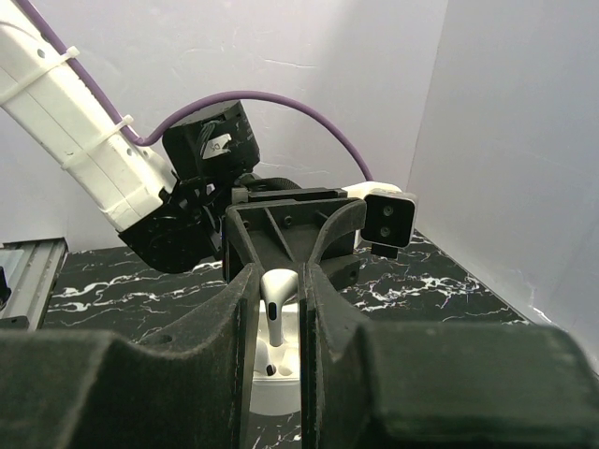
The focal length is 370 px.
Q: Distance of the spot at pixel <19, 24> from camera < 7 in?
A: No.
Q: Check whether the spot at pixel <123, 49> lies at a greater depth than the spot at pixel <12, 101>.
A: Yes.
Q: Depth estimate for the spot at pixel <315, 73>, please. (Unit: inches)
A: 27.2 in.
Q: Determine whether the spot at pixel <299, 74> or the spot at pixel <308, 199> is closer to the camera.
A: The spot at pixel <308, 199>.
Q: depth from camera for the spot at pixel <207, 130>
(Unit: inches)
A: 10.9 in.
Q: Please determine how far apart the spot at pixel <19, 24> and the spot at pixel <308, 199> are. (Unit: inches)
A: 8.8 in.
